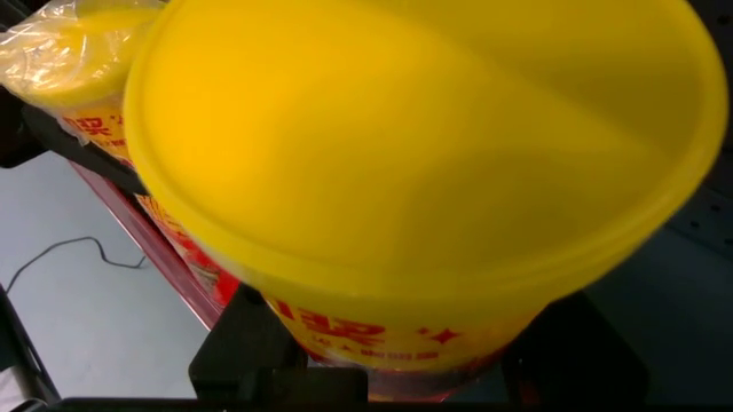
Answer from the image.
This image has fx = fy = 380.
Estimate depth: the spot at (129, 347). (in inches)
44.6

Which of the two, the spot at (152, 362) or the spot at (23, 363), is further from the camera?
spot at (152, 362)

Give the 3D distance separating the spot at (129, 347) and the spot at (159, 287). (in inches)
7.5

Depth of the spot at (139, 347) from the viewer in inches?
44.6

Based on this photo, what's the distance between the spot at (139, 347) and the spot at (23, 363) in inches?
30.4

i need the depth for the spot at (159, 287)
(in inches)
48.5

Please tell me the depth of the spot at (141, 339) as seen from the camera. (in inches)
44.5

